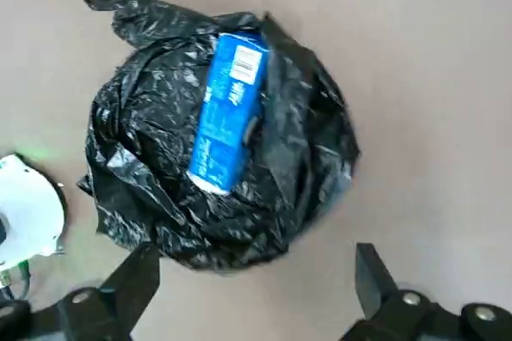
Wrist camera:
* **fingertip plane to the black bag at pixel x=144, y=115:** 0.314 m.
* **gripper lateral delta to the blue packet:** Left: 0.046 m.
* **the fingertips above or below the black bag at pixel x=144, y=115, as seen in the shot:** Below.
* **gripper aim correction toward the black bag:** Left: 0.182 m / up: 0.045 m.
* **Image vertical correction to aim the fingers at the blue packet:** Up.
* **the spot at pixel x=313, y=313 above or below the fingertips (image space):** Below.
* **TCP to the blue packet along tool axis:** 0.216 m.
